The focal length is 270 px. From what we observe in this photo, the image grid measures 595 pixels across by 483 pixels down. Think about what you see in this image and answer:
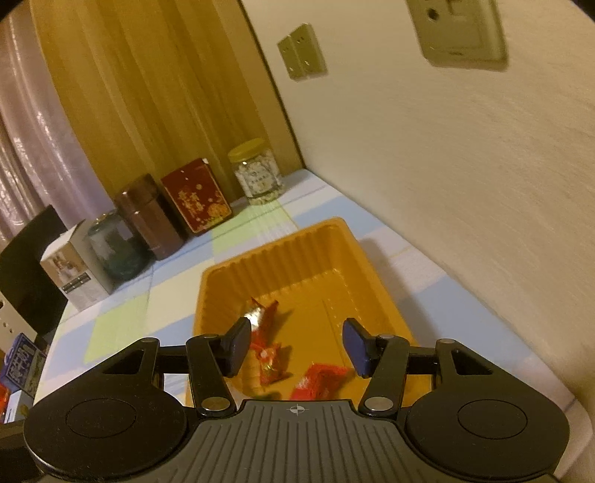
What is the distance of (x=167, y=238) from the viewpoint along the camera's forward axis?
60.5 centimetres

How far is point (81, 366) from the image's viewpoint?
41.1 centimetres

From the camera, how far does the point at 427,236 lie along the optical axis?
330mm

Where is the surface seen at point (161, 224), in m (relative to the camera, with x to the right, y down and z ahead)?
(-0.308, -0.077, 0.587)

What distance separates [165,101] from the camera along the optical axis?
1.736ft

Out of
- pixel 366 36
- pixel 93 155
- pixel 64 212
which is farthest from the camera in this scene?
pixel 64 212

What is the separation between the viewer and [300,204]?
1.886 feet

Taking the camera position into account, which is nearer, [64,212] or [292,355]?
[292,355]

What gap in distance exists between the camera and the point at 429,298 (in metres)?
0.297

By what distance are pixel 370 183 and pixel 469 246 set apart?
20.8 centimetres

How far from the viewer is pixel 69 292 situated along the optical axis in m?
0.543

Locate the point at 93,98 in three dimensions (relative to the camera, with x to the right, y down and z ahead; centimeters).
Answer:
(-48.3, -38.2, 45.3)

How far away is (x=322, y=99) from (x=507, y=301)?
40.2 cm

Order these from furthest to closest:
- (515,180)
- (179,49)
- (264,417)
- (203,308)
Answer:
(179,49)
(203,308)
(515,180)
(264,417)

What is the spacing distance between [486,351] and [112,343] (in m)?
0.593

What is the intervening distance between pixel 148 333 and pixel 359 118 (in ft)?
1.585

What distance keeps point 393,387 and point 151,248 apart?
66.0cm

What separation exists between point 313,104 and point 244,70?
0.797 feet

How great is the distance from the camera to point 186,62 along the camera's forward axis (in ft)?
1.626

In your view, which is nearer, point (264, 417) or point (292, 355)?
point (264, 417)

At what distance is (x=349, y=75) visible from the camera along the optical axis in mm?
299

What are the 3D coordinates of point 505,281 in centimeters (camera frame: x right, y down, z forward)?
(20.3, 2.3, 21.4)

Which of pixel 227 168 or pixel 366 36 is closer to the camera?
pixel 366 36
